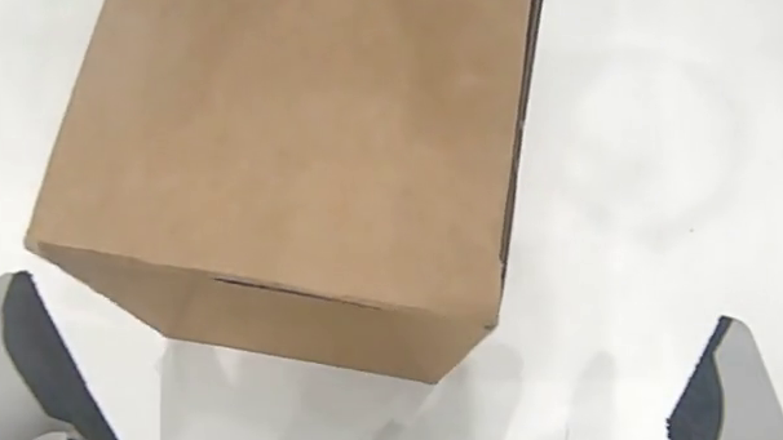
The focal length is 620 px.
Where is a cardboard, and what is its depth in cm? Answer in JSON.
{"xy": [283, 163], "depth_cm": 11.0}
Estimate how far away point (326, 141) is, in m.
0.112
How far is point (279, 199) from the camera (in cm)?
10.8
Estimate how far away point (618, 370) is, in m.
0.188
